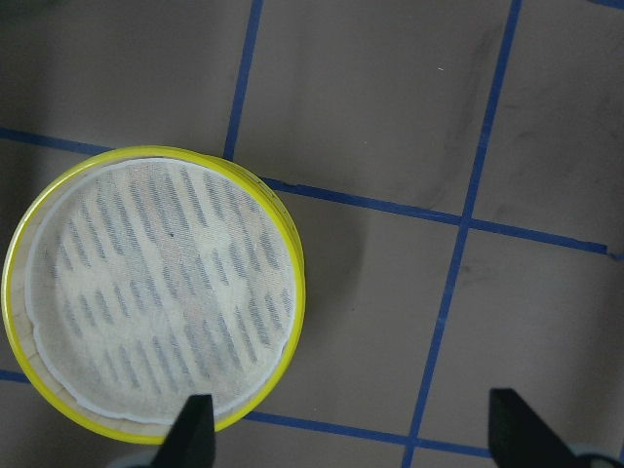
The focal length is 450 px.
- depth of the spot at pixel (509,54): 43.5 centimeters.
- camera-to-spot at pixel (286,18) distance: 42.2 centimeters.
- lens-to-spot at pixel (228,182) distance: 34.7 centimeters.
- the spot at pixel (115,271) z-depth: 35.3 centimeters.
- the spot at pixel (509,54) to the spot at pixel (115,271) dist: 40.8 centimeters.
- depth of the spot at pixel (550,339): 47.1 centimeters.
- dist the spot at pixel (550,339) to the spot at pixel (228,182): 36.9 centimeters.
